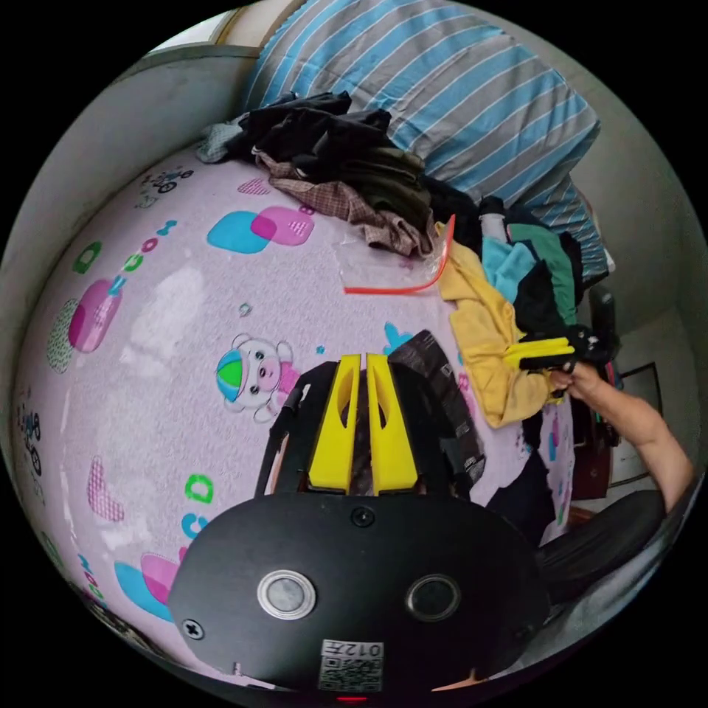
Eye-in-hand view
- depth to the surface at (338, 271) (centimetres): 37.7
- Euclidean the surface at (181, 311)–the surface at (338, 271) (centimetres): 28.2
- the surface at (293, 467) distance from viewpoint (centimetres): 6.5
- estimated depth of the surface at (436, 245) (centimetres): 46.9
- the surface at (474, 346) depth from viewpoint (centimetres): 43.0
